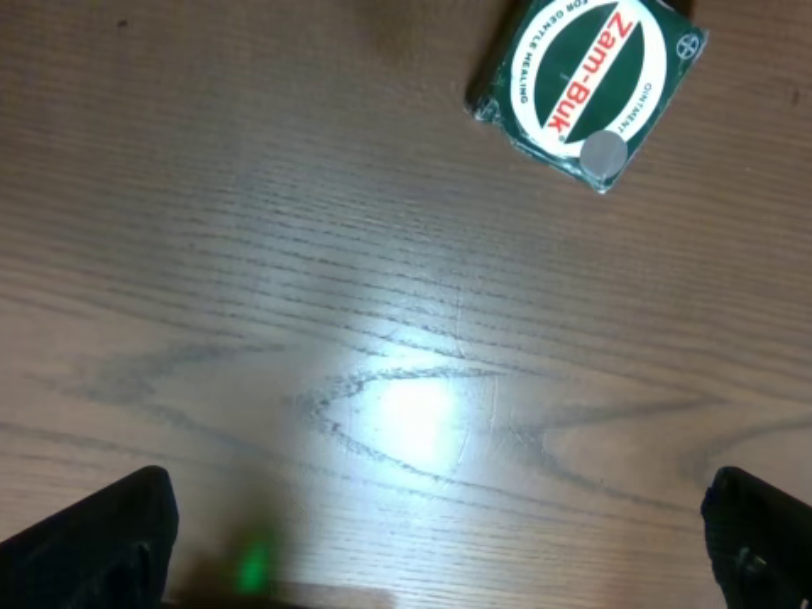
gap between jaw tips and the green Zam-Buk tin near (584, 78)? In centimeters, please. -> 15.6 centimeters
